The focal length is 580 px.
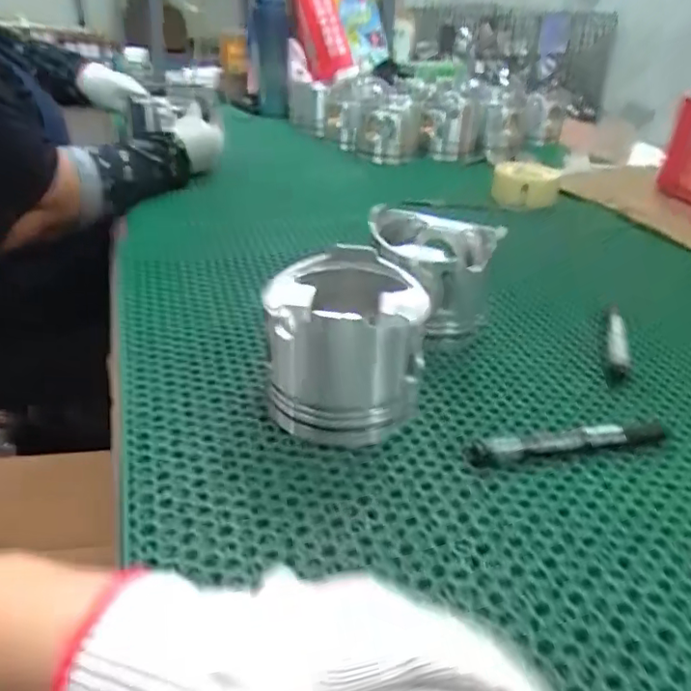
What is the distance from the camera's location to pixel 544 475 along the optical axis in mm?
377

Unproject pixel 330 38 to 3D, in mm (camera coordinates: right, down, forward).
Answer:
(-37, -762, 1444)

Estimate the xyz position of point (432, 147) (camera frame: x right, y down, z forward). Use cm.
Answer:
(15.6, -35.4, 104.1)

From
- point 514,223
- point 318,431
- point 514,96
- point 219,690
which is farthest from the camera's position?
point 514,96

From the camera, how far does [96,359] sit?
750mm

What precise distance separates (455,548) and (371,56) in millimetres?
1353

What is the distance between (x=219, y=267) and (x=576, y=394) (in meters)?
0.346

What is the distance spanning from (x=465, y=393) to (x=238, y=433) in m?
0.174

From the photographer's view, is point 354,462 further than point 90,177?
No

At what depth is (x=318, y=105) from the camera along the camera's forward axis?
1187 millimetres

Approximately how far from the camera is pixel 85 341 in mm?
718

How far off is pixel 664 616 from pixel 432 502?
130mm

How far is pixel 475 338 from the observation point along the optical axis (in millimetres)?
504

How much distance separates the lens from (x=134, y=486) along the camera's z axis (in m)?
0.351

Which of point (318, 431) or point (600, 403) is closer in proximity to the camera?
point (318, 431)

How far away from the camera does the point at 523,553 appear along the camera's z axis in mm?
323

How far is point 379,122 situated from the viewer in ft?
3.252

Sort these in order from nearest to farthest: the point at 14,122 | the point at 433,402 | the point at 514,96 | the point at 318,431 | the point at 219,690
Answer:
the point at 219,690, the point at 318,431, the point at 433,402, the point at 14,122, the point at 514,96

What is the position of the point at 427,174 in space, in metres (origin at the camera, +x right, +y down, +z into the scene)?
(0.145, -0.304, 1.035)

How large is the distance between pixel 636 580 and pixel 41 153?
698mm

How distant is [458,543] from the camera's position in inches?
12.84

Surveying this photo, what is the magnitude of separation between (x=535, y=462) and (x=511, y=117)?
0.874m
